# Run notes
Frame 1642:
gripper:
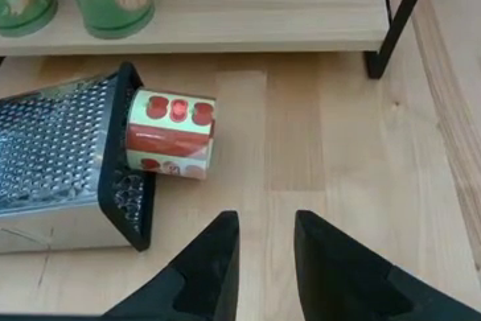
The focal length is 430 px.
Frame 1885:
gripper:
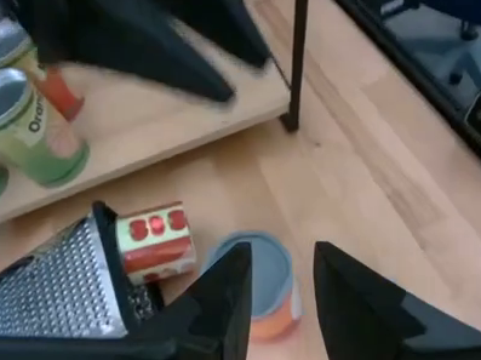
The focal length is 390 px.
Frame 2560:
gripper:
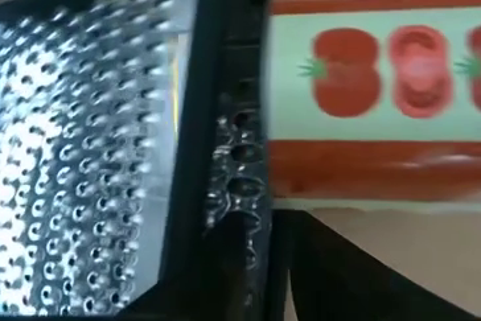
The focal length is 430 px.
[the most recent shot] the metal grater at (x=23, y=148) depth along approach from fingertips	2.1 centimetres
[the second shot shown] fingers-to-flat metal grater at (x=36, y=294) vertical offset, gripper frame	down 13.1 centimetres
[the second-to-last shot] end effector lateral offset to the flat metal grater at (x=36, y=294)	left 17.9 centimetres
